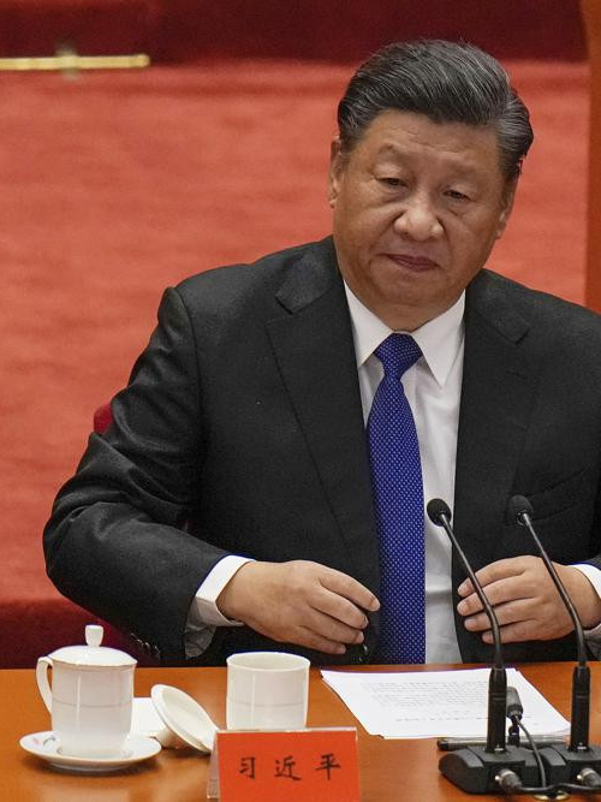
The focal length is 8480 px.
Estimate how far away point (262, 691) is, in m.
8.913
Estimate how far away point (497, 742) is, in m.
8.836
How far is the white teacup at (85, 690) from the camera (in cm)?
885.5
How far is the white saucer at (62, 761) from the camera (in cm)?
887.1
